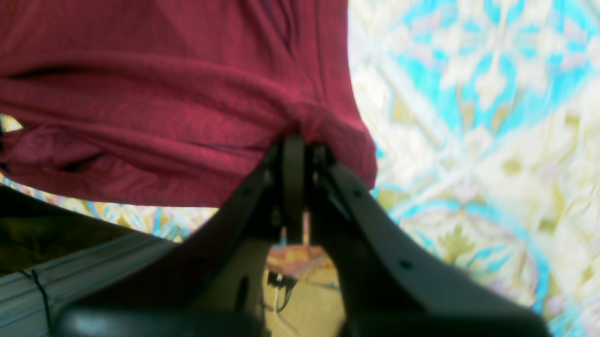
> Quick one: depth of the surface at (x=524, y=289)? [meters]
0.129 m
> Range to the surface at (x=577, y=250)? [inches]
4.8 in
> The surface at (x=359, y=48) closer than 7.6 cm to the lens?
no
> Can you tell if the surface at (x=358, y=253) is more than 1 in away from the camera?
yes
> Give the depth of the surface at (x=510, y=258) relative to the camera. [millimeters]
130 mm
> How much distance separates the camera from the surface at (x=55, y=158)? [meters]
0.198 m
